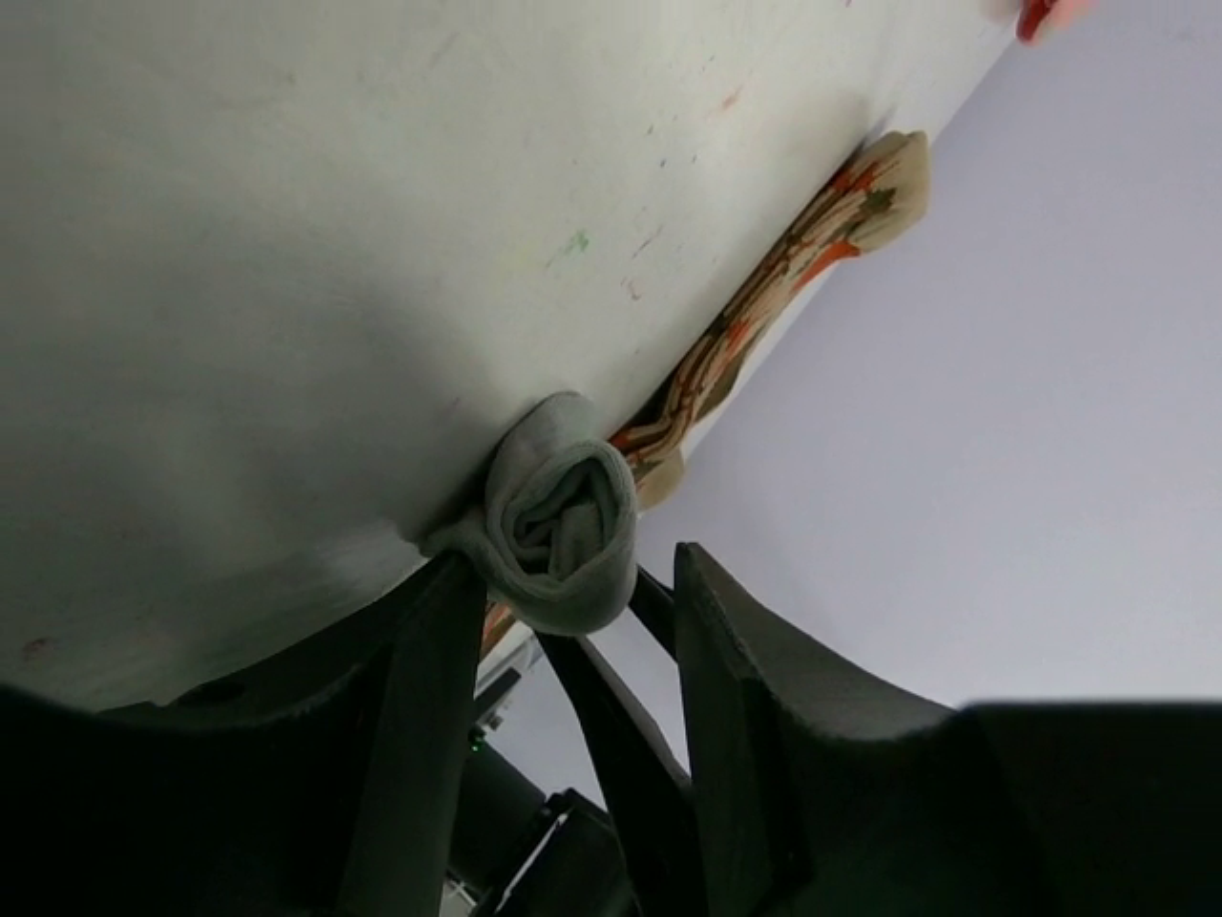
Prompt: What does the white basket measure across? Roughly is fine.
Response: The camera can't see the white basket from here.

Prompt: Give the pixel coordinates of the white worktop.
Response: (287, 249)

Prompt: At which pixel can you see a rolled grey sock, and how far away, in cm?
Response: (560, 516), 14 cm

